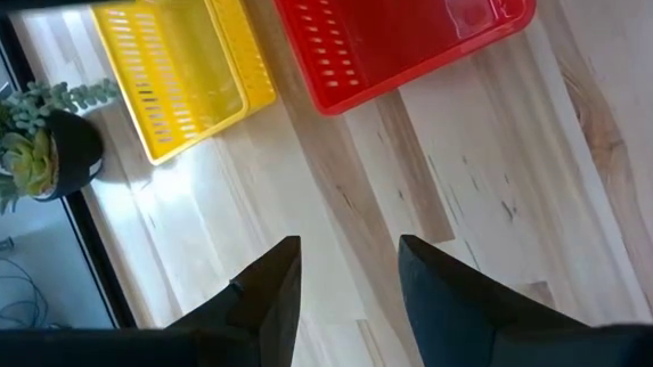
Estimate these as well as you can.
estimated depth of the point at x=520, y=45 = 21.7 centimeters
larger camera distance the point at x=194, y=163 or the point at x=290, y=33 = the point at x=194, y=163
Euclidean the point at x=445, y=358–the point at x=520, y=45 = 20.3 centimeters
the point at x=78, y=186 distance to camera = 39.9 centimeters
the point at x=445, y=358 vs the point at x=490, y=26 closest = the point at x=445, y=358
